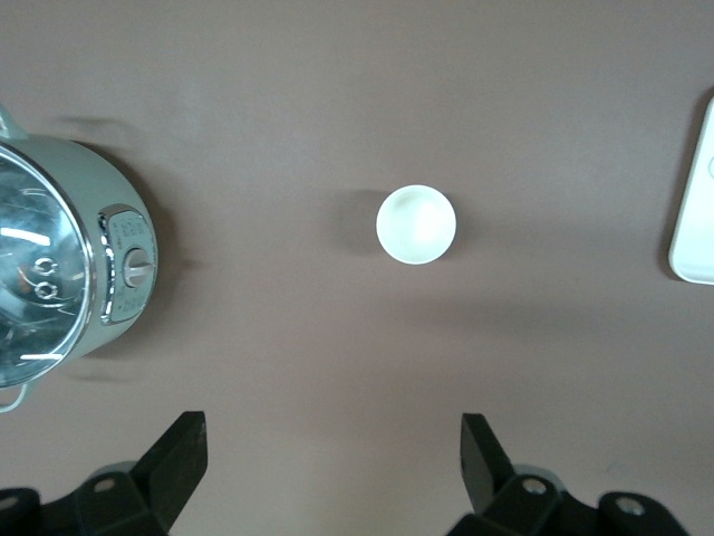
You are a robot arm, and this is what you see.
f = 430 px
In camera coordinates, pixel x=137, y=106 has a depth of 48.8 cm.
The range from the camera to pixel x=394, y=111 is 48.2 cm.
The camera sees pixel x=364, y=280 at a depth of 52.1 cm.
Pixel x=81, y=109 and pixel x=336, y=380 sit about 43.6 cm from each other.
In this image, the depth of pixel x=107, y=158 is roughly 50.1 cm.
